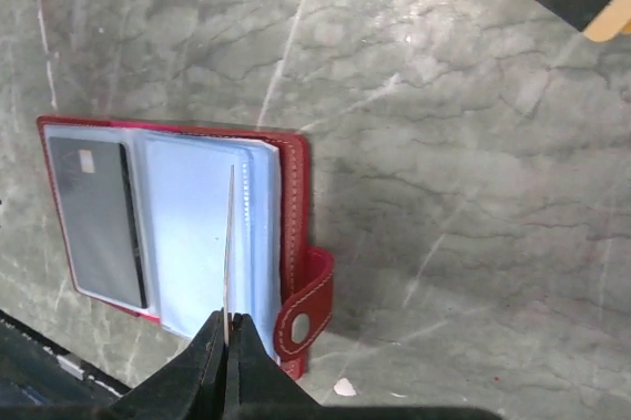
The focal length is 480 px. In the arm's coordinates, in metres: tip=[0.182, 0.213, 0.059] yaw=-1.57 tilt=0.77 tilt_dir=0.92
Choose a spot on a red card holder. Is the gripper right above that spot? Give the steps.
Red card holder: pixel (307, 263)
Spot straight below the gripper: (308, 269)
Offset right in the image ≈ -0.002 m
Offset up in the image ≈ 0.001 m
Image right, in the arm's axes = (cos(yaw), sin(yaw)) = (cos(-1.57), sin(-1.57)) = (0.001, -1.000)
Image up, in the arm's axes = (-sin(yaw), cos(yaw)) = (1.000, 0.001)
Move = offset right * image right + offset up * image up = -0.002 * (0.001, -1.000) + 0.001 * (1.000, 0.001) = (0.001, 0.002) m
Goal = tip + move = (0.182, 0.213) + (0.001, 0.002) = (0.183, 0.215) m
Length of the move = sqrt(0.001^2 + 0.002^2) = 0.002 m
Lined up (within 0.02 m)? 0.002 < 0.02, so yes
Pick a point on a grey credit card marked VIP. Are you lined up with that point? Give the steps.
Grey credit card marked VIP: pixel (92, 173)
Spot straight below the gripper: (308, 269)
Offset right in the image ≈ -0.117 m
Offset up in the image ≈ 0.020 m
Image right, in the arm's axes = (cos(yaw), sin(yaw)) = (cos(-1.57), sin(-1.57)) = (0.001, -1.000)
Image up, in the arm's axes = (-sin(yaw), cos(yaw)) = (1.000, 0.001)
Move = offset right * image right + offset up * image up = -0.117 * (0.001, -1.000) + 0.020 * (1.000, 0.001) = (0.020, 0.117) m
Goal = tip + move = (0.182, 0.213) + (0.020, 0.117) = (0.202, 0.330) m
Length of the move = sqrt(0.020^2 + 0.117^2) = 0.119 m
Lined up (within 0.02 m)? 0.119 >= 0.02, so no
